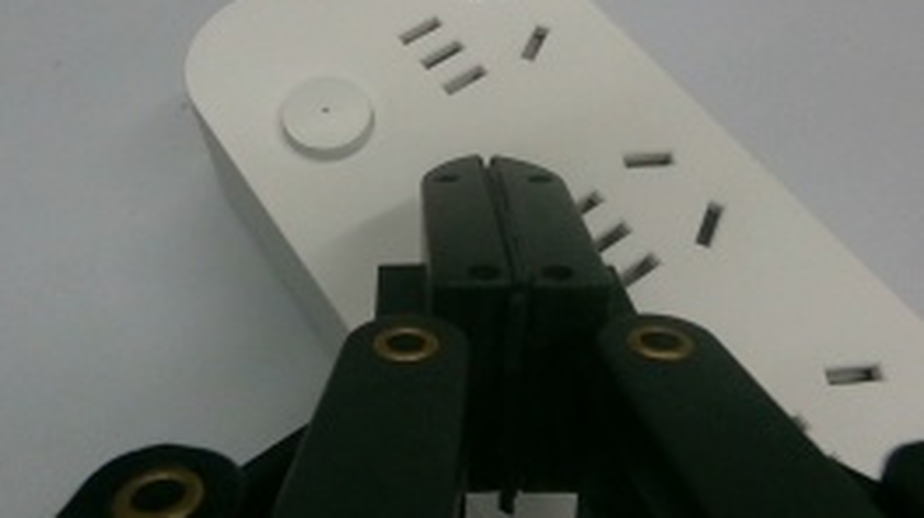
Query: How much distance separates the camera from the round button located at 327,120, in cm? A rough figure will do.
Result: about 12 centimetres
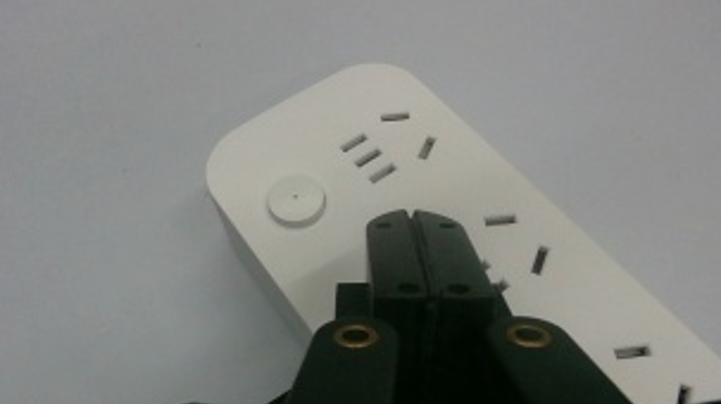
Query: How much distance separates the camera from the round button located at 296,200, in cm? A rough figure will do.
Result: about 13 centimetres
